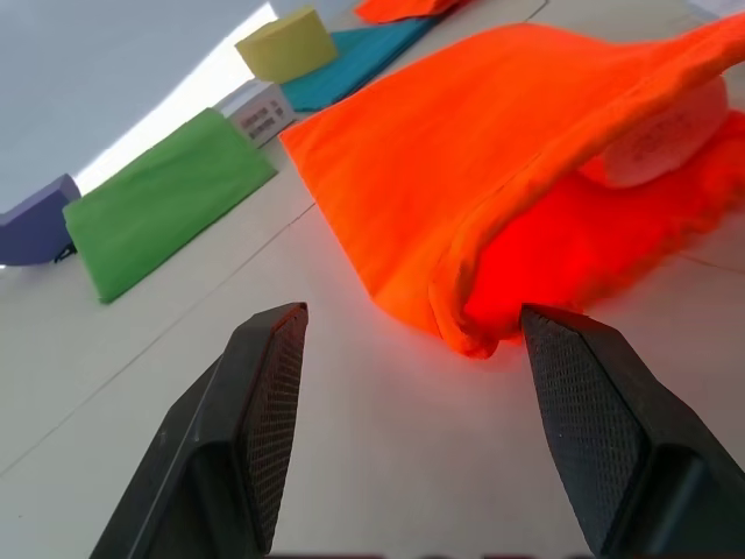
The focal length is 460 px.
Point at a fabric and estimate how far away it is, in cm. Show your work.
Pixel: (158, 203)
Opposite edges: (82, 258), (246, 143)
Apparent span = sqrt((246 - 82)**2 + (258 - 143)**2) = 200 px
True span ~ 14.3 cm
Depth = focal length * true span / apparent span = 460 * 14.3 / 200 = 32.9 cm
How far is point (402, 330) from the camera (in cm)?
16.6
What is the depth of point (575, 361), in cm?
7.6
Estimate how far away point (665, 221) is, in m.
0.139
